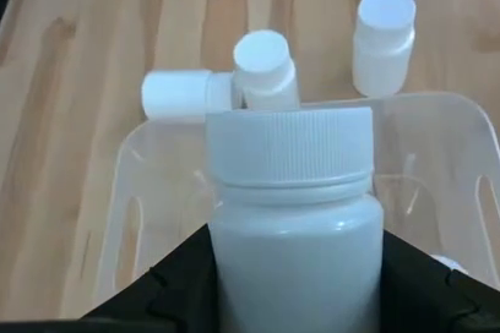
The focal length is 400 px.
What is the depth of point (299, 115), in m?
0.068
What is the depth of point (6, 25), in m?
0.424
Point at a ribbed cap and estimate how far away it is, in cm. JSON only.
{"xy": [291, 141], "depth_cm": 6.9}
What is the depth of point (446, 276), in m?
0.074
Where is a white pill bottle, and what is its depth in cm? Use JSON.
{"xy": [294, 256], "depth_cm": 7.1}
